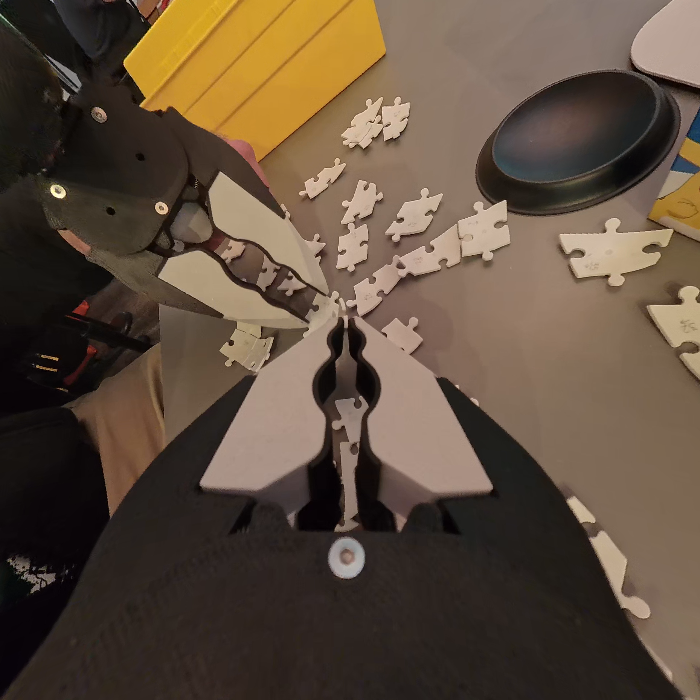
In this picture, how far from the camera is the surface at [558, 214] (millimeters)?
164
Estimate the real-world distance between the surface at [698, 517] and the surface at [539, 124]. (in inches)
7.8
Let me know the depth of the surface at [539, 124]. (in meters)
0.174
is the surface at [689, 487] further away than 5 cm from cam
Yes
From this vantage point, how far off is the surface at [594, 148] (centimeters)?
15.4
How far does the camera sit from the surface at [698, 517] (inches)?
4.2
